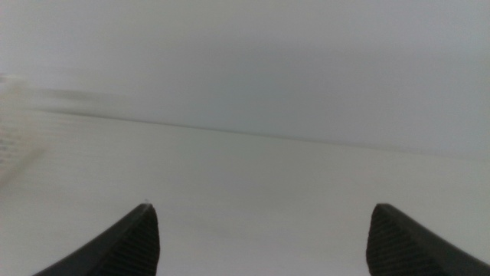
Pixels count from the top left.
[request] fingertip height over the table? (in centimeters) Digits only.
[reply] 28
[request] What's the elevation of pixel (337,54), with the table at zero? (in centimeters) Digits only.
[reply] 16
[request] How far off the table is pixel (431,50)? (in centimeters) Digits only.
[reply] 17
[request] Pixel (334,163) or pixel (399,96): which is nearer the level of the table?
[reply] pixel (334,163)
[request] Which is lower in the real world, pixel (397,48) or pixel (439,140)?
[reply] pixel (439,140)
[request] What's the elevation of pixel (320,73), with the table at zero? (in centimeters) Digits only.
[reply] 12
